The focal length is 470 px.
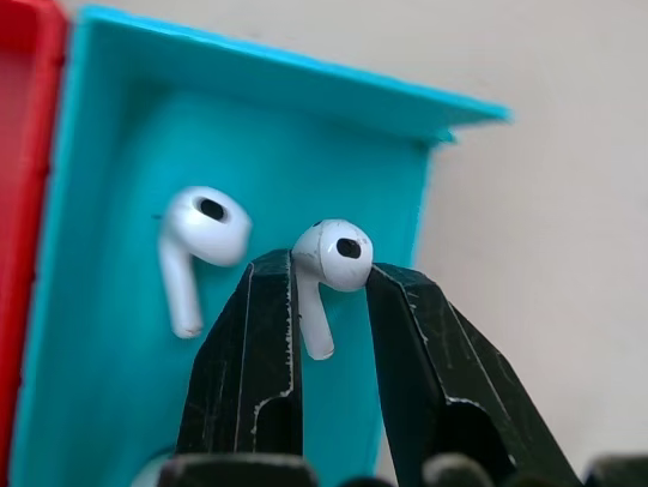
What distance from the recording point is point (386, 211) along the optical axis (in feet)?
0.363

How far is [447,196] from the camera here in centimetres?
11.0

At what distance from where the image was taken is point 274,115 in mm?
103

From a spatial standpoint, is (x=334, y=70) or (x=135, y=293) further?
(x=135, y=293)

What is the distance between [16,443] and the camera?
7.2 cm

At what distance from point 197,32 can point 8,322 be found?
0.191 ft

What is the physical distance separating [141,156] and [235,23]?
3.4cm

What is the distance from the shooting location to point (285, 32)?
10.0 cm

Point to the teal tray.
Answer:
(101, 350)

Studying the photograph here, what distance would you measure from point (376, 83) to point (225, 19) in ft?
0.137

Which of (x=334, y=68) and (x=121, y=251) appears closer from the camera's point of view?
(x=334, y=68)

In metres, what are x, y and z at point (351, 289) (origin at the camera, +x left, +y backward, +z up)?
(-0.005, -0.092, -0.009)

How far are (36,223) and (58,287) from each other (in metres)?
0.012

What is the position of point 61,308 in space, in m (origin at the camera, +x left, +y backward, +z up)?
(0.045, -0.079, -0.011)

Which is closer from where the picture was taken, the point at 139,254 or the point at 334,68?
the point at 334,68

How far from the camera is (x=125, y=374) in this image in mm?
101

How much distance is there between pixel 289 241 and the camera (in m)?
0.108

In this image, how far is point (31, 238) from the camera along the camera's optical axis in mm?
78
